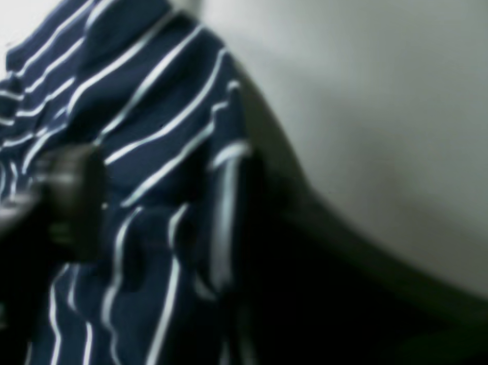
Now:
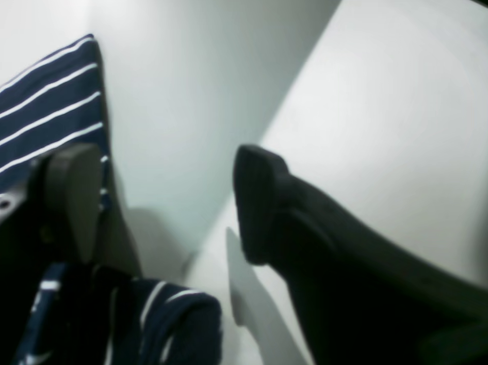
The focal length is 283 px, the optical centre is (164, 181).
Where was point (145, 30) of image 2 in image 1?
[293, 20]
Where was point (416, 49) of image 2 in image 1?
out of view
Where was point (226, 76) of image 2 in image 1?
out of view
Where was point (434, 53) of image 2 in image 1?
out of view
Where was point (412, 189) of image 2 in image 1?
out of view
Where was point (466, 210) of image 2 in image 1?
out of view
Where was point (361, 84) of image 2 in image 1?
out of view
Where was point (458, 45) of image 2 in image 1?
out of view
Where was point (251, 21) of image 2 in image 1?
out of view
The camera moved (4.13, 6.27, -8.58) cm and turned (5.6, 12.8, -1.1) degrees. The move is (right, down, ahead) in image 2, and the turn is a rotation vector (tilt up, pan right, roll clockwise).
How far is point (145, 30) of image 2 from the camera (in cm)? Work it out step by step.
Match in image 1: (293, 20)
Lens distortion: small
Corrected for the turn = (293, 20) rotated by (-5.6, -12.8, 1.1) degrees = (221, 66)
Parallax in x = 221 − 145 = 76 px
Pixels from centre = 221 − 164 = 57 px
Depth = (focal length × move right − pixels from centre × move ahead) ÷ parallax = (283 × 4.13 − 57 × (-8.58)) ÷ 76 = (1168.79 − (-489.06)) ÷ 76 = 1657.85 ÷ 76 = 21.8 cm
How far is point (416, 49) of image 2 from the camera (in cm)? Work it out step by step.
Match in image 1: out of view, so can't triangulate
Depth ≈ 14.9 cm
